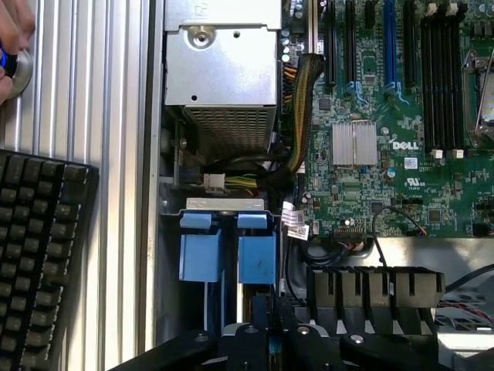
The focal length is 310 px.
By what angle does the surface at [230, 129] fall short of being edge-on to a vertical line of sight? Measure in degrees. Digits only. 2
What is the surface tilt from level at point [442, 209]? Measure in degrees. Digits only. 2
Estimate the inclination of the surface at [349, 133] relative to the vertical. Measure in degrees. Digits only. 85
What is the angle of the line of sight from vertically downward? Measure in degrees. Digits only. 5
